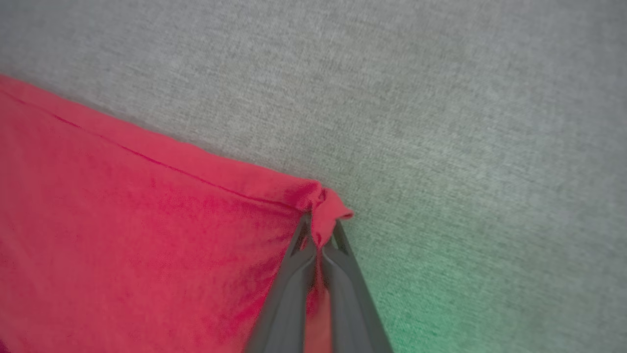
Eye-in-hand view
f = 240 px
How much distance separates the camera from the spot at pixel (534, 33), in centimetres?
Depth: 10.3 cm.
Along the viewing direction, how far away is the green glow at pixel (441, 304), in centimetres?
It's about 9.3 cm away.
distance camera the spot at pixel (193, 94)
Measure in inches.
Somewhere near 4.1 in.
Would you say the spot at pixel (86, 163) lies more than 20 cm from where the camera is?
no
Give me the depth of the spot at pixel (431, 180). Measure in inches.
About 3.8 in from the camera.
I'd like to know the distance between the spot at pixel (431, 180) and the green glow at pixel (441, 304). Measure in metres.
Estimated: 0.048 m.
